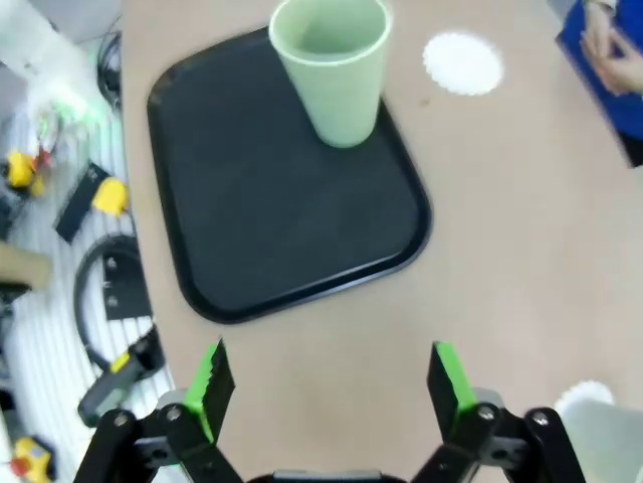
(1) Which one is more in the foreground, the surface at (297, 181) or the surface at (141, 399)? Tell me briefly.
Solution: The surface at (297, 181) is closer.
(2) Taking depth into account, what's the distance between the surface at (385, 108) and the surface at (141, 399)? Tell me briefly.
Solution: Estimated: 54.1 cm.
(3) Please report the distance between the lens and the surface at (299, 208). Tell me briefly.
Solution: I'd estimate 35.6 cm.
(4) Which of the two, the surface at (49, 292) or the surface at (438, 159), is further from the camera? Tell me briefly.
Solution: I think the surface at (49, 292).
